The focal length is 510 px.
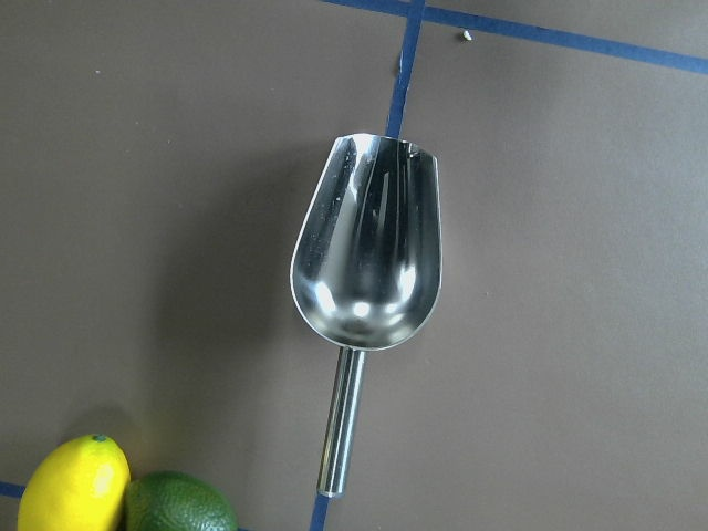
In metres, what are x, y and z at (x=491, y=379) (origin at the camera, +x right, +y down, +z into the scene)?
(0.101, 0.086, 0.378)

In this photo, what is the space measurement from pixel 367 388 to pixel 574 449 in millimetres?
161

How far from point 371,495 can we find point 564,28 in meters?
0.37

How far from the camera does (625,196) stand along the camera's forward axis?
370 mm

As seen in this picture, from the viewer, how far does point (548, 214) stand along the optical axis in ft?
1.22

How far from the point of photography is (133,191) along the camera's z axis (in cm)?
37.2

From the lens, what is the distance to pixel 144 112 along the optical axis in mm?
369

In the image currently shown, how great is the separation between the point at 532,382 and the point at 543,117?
193 mm

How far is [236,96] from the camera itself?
0.37 m

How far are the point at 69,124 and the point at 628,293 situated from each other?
0.42m

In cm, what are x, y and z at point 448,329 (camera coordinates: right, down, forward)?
(6.9, 4.8, 37.7)

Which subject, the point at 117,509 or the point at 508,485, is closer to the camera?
the point at 117,509

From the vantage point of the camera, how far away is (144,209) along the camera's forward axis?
37.3 centimetres

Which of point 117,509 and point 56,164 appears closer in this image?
point 117,509

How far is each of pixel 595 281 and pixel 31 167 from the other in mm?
419

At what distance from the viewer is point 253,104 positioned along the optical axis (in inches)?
14.49

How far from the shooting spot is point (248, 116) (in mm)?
369

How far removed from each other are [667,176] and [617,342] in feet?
0.41

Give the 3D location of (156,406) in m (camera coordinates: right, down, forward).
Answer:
(-0.148, 0.106, 0.380)

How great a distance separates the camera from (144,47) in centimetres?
36.6
